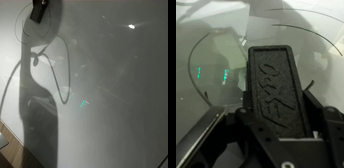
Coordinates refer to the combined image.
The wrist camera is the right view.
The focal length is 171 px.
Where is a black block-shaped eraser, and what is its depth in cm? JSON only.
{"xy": [273, 86], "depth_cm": 15.8}
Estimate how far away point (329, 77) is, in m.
0.233
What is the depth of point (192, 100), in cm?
20.8
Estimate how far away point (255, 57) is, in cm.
18.1
